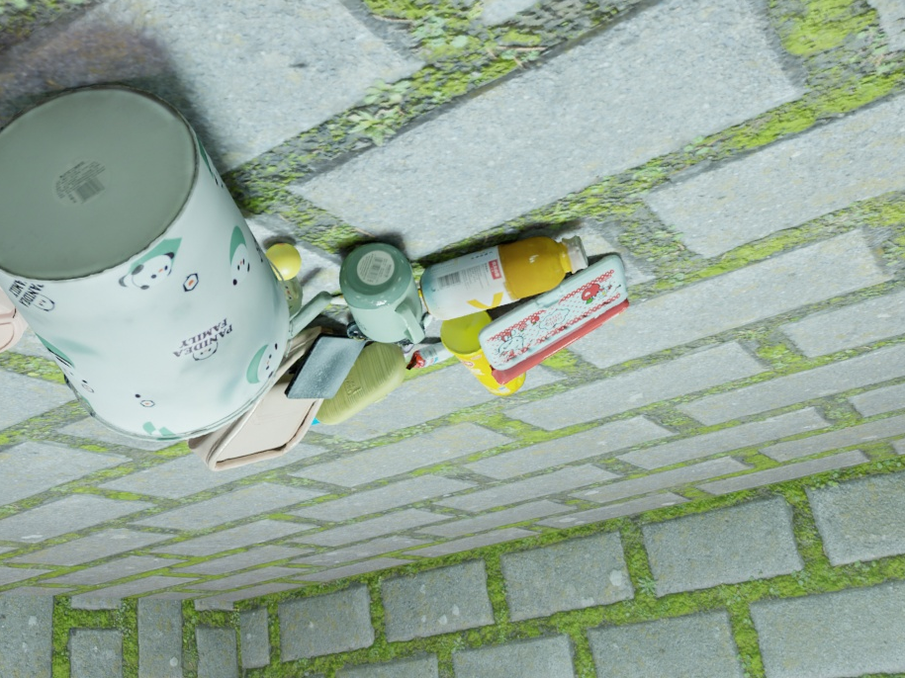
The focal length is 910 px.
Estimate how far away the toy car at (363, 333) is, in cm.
119.2
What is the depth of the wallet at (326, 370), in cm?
120.2
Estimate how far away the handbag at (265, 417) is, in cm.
122.8
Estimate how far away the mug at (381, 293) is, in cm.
102.0
